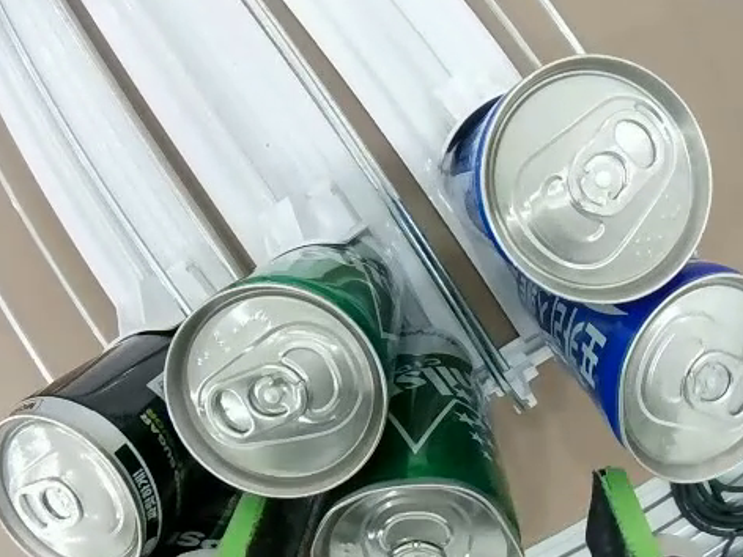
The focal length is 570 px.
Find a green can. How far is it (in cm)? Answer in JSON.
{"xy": [277, 370], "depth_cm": 12.1}
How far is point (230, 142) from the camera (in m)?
0.244
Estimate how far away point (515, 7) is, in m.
0.222
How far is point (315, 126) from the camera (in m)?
0.239
